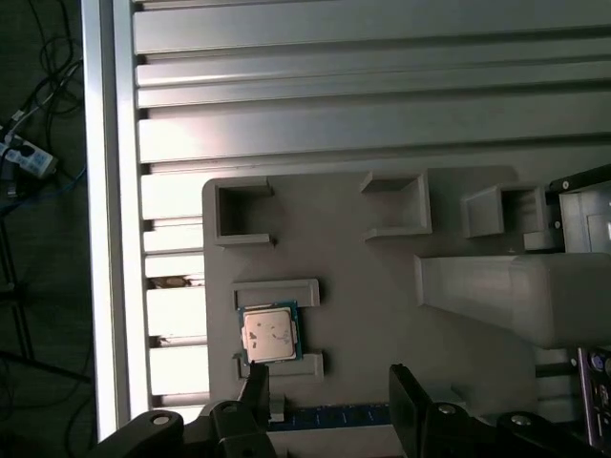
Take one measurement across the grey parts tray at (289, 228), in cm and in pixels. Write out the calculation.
Real span ~ 15.3 cm
Opposite edges: (364, 172), (373, 401)
Span in pixels = sqrt((373 - 364)**2 + (401 - 172)**2) = 229 px
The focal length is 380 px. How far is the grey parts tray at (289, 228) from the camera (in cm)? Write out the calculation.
Distance = focal length * real span / span in pixels = 380 * 15.3 / 229 = 25.4 cm
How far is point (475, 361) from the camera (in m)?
0.251
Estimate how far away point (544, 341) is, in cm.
11.6
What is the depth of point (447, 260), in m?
0.203
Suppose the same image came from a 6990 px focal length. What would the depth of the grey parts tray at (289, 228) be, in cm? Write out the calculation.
Distance = focal length * real span / span in pixels = 6990 * 15.3 / 229 = 467.0 cm
